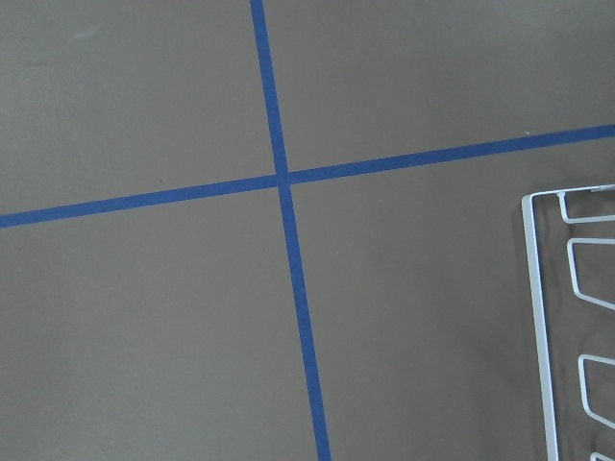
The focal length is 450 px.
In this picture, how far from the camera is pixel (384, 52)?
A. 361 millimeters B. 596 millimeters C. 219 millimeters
A
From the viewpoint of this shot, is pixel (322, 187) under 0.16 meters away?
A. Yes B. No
B
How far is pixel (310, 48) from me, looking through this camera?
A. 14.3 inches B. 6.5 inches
A
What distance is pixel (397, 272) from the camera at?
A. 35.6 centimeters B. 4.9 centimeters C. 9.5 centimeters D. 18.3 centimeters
A
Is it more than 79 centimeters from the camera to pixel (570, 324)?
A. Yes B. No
B
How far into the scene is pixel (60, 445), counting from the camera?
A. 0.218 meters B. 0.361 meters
B
